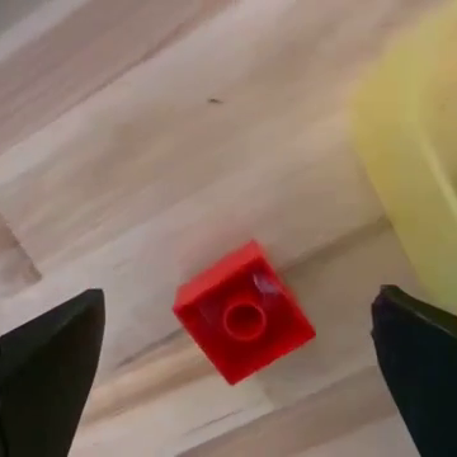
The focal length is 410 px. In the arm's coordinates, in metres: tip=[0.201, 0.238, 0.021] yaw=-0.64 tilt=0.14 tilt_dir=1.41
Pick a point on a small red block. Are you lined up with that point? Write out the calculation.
Small red block: pixel (241, 311)
Going straight down, the gripper lands at: (234, 284)
Offset right in the picture ≈ 0.002 m
Offset up in the picture ≈ -0.010 m
Picture right, in the arm's axes = (cos(yaw), sin(yaw)) = (cos(-0.64), sin(-0.64)) = (0.802, -0.597)
Picture up, in the arm's axes = (-sin(yaw), cos(yaw)) = (0.597, 0.802)
Move = offset right * picture right + offset up * picture up = 0.002 * (0.802, -0.597) + (-0.010) * (0.597, 0.802) = (-0.004, -0.009) m
New position = tip + move = (0.201, 0.238) + (-0.004, -0.009) = (0.197, 0.229) m
Distance to move = sqrt((-0.004)^2 + (-0.009)^2) = 0.010 m
Lined up (within 0.02 m)? 0.010 < 0.02, so yes
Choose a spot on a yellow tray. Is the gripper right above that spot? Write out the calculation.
Yellow tray: pixel (424, 191)
Going straight down, the gripper lands at: (234, 284)
Offset right in the picture ≈ 0.060 m
Offset up in the picture ≈ 0.026 m
Picture right, in the arm's axes = (cos(yaw), sin(yaw)) = (cos(-0.64), sin(-0.64)) = (0.802, -0.597)
Picture up, in the arm's axes = (-sin(yaw), cos(yaw)) = (0.597, 0.802)
Move = offset right * picture right + offset up * picture up = 0.060 * (0.802, -0.597) + 0.026 * (0.597, 0.802) = (0.064, -0.015) m
New position = tip + move = (0.201, 0.238) + (0.064, -0.015) = (0.265, 0.223) m
Distance to move = sqrt(0.064^2 + (-0.015)^2) = 0.066 m
Lined up (within 0.02 m)? 0.066 >= 0.02, so no
